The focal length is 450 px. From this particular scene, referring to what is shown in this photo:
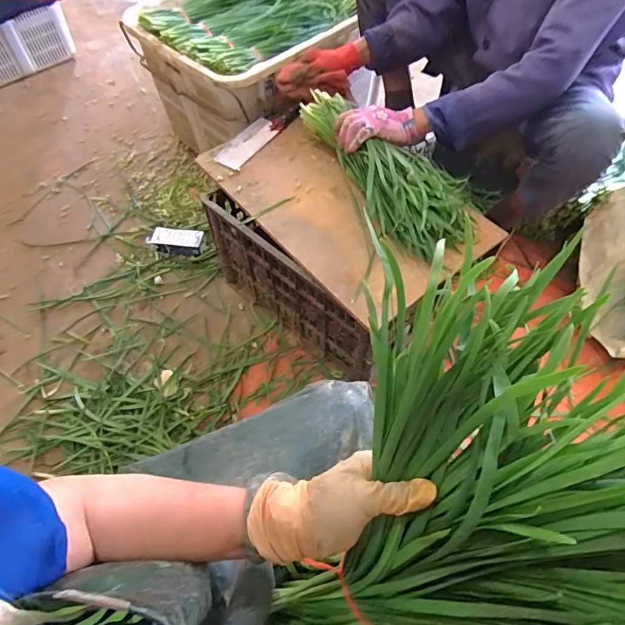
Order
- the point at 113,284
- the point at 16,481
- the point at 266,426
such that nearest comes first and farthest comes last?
the point at 16,481 < the point at 266,426 < the point at 113,284

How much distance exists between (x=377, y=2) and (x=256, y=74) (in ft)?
1.120

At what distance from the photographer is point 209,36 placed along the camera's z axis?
110.8 cm

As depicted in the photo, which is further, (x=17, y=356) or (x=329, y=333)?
(x=17, y=356)

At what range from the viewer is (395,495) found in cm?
33.6

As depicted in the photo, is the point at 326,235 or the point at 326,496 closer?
the point at 326,496

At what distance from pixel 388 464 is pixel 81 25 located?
7.824 ft

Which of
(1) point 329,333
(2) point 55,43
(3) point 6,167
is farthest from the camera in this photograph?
(2) point 55,43

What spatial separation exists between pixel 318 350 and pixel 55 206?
918 millimetres

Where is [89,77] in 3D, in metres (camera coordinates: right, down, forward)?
(-0.847, -0.891, 1.703)

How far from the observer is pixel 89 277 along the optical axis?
46.22 inches

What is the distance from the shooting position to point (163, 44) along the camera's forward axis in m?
1.079

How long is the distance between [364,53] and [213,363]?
778 millimetres

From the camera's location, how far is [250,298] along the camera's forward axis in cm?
111.3

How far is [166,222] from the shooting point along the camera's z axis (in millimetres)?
1269

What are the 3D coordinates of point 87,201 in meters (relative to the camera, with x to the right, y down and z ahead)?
(-0.667, -0.328, 1.326)

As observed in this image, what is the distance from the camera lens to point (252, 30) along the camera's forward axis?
1161 millimetres

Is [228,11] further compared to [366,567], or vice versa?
[228,11]

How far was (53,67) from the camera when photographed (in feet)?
5.583

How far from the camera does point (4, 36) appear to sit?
1549 mm

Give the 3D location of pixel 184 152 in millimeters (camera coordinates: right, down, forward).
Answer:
(-410, -513, 1432)

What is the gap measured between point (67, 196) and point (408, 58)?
1039mm

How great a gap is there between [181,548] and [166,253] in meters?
0.955
